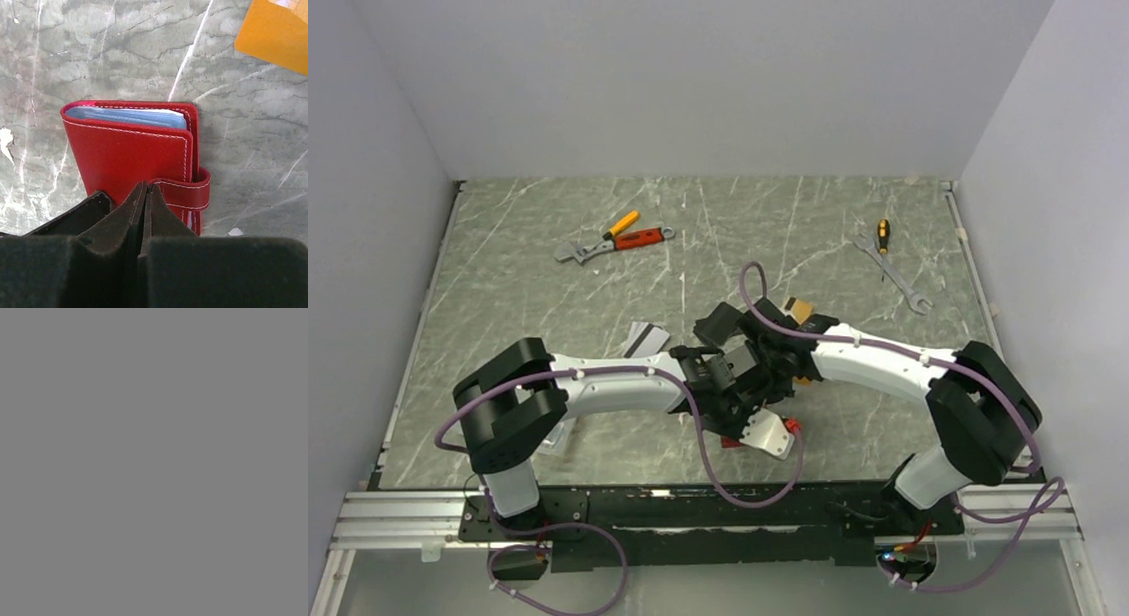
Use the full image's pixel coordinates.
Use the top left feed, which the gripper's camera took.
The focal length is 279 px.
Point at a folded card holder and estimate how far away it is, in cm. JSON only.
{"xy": [124, 155], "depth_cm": 15.4}
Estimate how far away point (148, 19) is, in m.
0.126
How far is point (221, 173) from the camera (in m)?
0.166
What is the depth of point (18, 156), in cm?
20.9
